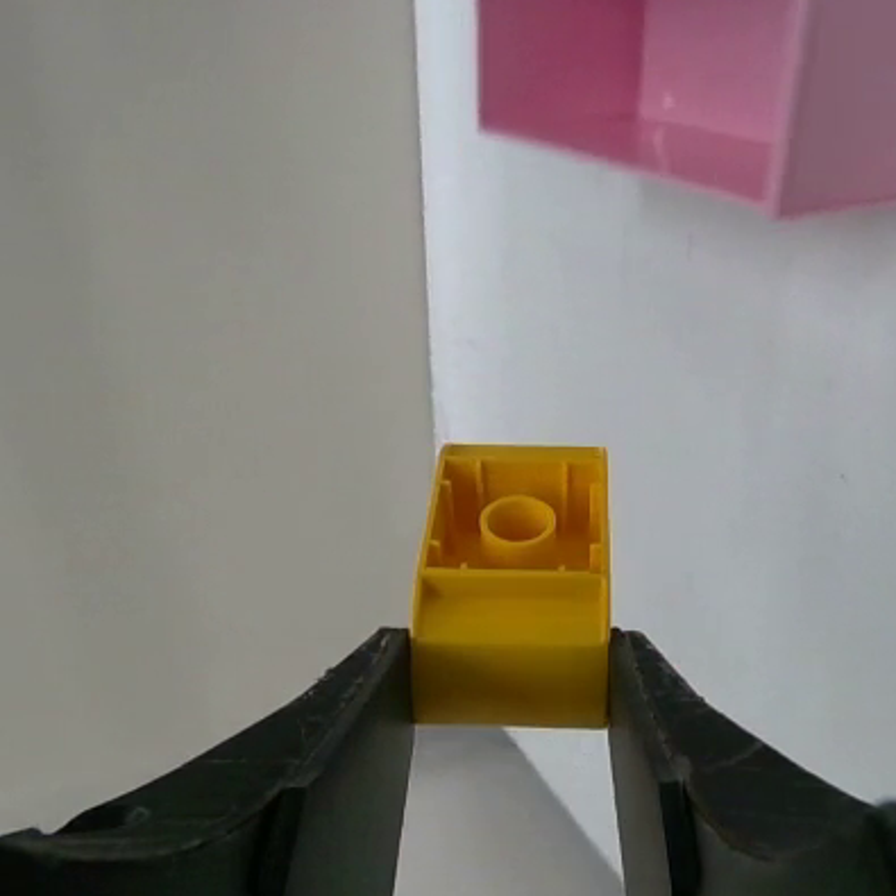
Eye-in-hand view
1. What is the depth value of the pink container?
20.1 centimetres
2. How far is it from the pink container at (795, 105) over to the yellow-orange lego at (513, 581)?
13.7 centimetres
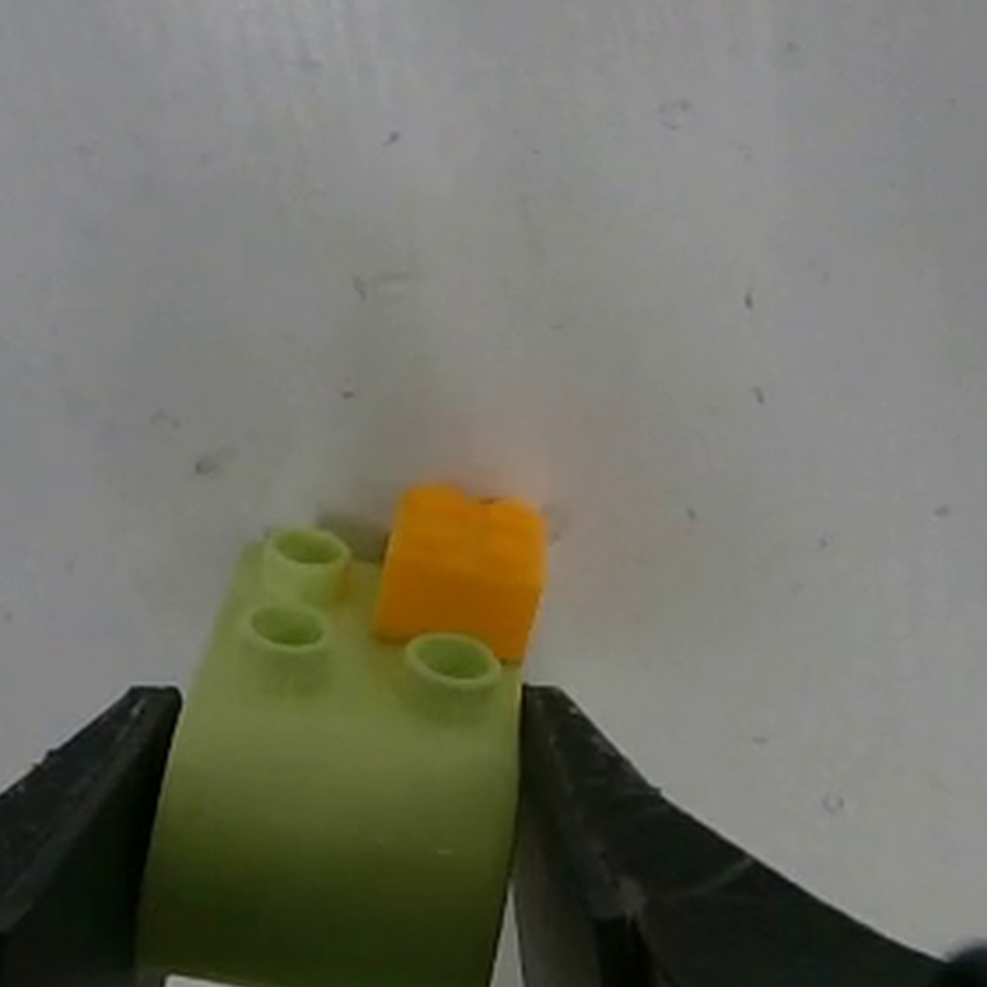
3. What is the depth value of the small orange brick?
13.6 centimetres
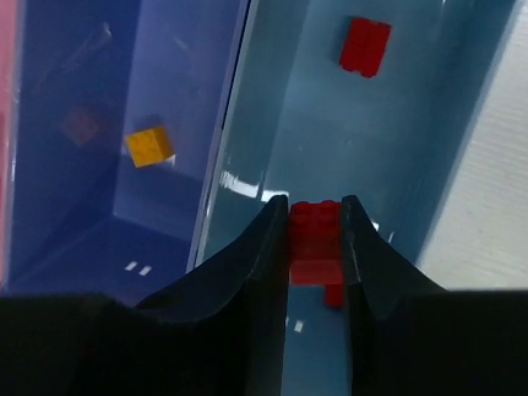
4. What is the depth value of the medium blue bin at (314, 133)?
22.1 centimetres
